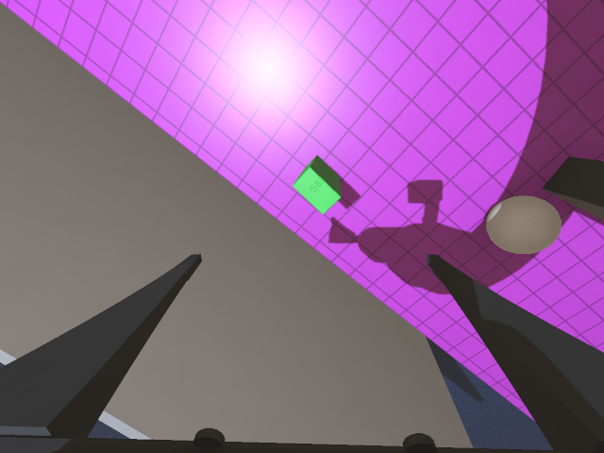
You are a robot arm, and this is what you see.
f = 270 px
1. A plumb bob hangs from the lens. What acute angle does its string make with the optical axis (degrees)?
22 degrees
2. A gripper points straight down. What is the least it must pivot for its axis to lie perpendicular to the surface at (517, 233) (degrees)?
36 degrees
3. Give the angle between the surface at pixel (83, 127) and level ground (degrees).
90 degrees
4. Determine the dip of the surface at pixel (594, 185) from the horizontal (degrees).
90 degrees
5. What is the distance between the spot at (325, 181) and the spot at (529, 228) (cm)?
22.3 cm
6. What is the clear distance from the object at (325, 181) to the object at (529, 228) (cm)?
18.0 cm
